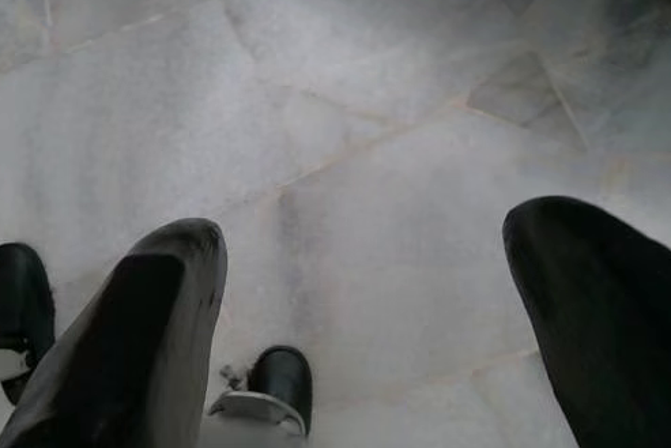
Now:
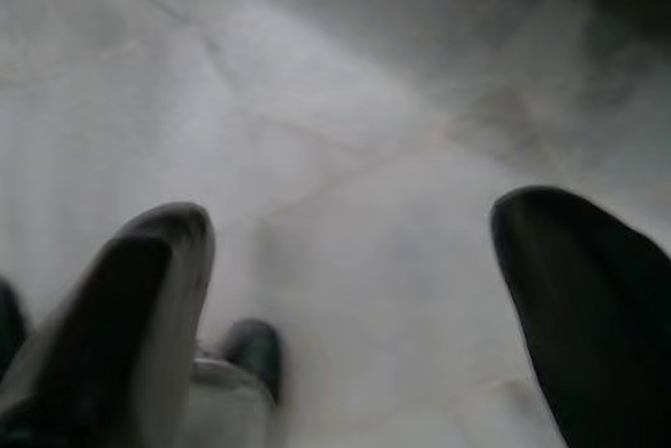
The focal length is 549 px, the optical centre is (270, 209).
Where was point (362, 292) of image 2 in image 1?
[385, 259]
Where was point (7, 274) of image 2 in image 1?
[31, 244]
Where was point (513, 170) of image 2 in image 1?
[536, 137]
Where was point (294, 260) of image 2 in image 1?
[316, 228]
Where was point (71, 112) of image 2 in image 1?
[96, 85]
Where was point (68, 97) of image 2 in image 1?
[93, 70]
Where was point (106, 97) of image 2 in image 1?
[130, 70]
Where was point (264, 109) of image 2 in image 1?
[285, 79]
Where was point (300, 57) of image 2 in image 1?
[320, 27]
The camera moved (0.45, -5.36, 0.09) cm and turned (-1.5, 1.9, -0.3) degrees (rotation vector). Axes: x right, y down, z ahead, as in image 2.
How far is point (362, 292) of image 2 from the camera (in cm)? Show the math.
Same point in image 1: (385, 259)
Lens distortion: small
Without the rotation = (385, 259) rotated by (1.5, -1.9, 0.3) degrees = (366, 245)
Parallax in y = 245 − 292 = -47 px
Pixels from centre = 245 − 209 = 36 px
Depth = (focal length × move down − pixels from centre × move ahead) ÷ parallax = (549 × (-5.36) − 36 × 0.09) ÷ (-47) = (-2942.64 − 3.24) ÷ (-47) = -2945.88 ÷ (-47) = 62.7 cm
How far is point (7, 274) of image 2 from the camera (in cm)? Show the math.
Same point in image 1: (31, 244)
Lens distortion: small
Without the rotation = (31, 244) rotated by (1.5, -1.9, 0.3) degrees = (9, 229)
Parallax in y = 229 − 274 = -45 px
Pixels from centre = 229 − 209 = 20 px
Depth = (focal length × move down − pixels from centre × move ahead) ÷ parallax = (549 × (-5.36) − 20 × 0.09) ÷ (-45) = (-2942.64 − 1.8) ÷ (-45) = -2944.44 ÷ (-45) = 65.4 cm
